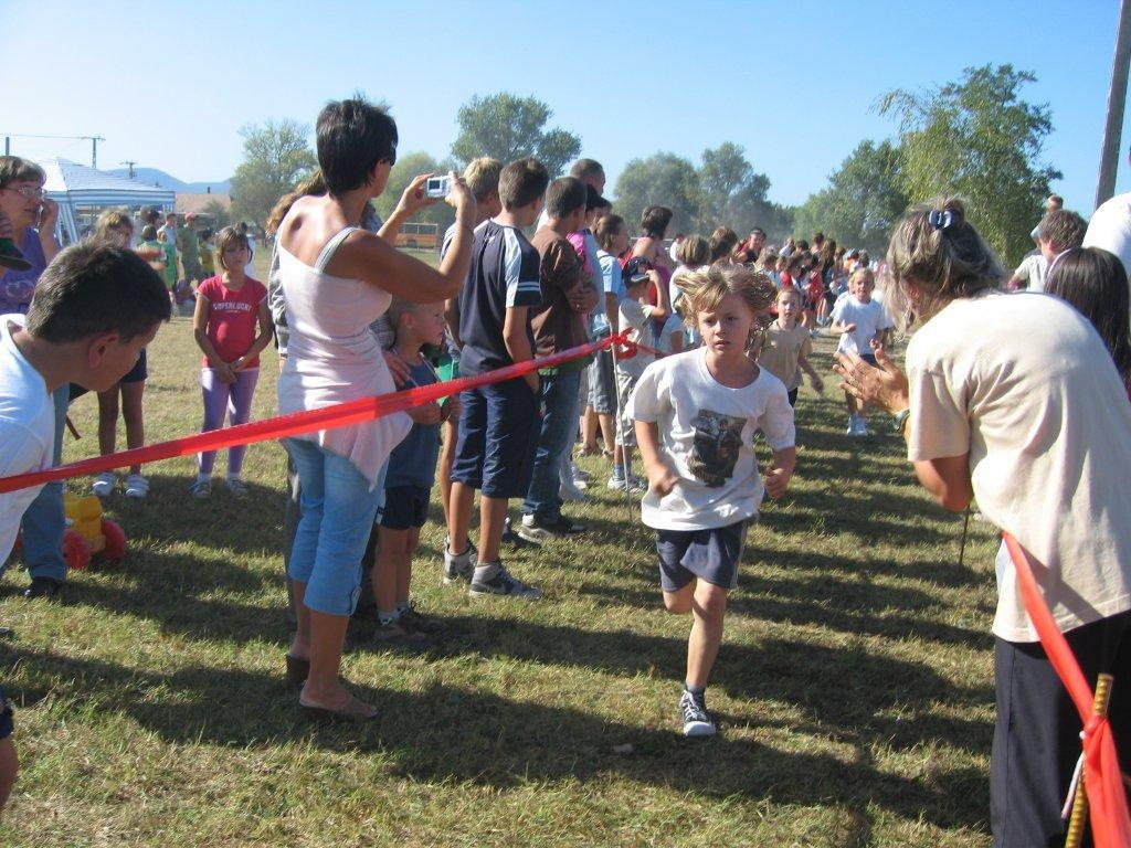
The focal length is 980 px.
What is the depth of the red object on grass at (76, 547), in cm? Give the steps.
Edge pixels: (74, 529), (74, 569)
True size ~ 22.7 cm
Size in the image = 569 - 529 = 40 px
Depth = focal length * true size / size in the image = 980 * 22.7 / 40 = 556.1 cm
